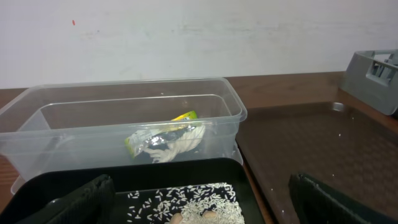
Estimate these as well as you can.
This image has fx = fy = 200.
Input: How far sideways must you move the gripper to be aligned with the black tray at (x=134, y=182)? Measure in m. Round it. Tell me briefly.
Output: 0.09 m left, roughly.
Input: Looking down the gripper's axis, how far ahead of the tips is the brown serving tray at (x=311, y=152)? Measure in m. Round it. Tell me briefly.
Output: 0.20 m in the pointing direction.
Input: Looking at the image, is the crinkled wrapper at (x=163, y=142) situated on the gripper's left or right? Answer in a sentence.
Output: That's left.
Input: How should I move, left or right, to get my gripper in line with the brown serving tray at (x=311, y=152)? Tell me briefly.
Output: Should be right.
